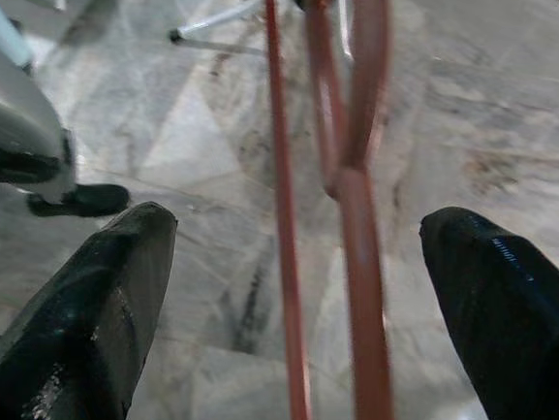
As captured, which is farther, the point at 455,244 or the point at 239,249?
the point at 239,249

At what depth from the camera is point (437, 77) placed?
3.670 ft

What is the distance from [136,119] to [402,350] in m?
0.766

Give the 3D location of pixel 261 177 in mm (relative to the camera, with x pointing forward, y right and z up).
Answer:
(883, -42, 74)

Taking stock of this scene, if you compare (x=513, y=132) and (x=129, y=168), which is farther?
(x=513, y=132)

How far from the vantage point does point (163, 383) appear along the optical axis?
0.705 metres

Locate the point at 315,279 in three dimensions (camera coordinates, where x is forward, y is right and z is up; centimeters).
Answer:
(83.3, 7.5, -14.8)

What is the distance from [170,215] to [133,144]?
2.662 ft

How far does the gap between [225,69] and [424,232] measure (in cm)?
94.3

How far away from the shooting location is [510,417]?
0.069m

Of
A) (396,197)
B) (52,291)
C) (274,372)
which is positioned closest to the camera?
(52,291)

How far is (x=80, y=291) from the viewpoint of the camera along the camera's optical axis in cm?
6.0

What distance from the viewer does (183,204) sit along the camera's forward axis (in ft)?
2.696

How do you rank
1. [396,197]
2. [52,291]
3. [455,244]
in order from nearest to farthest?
[52,291] → [455,244] → [396,197]

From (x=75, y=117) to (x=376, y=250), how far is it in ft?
2.891

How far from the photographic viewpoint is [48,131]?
0.443m

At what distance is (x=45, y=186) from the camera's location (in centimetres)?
51.5

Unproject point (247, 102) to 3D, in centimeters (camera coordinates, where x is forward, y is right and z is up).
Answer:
(94.4, -7.7, 25.9)

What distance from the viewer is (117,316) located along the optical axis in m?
0.065

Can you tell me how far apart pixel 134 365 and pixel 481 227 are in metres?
0.076

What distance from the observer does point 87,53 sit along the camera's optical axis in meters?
0.896

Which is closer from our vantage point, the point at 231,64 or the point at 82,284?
the point at 82,284
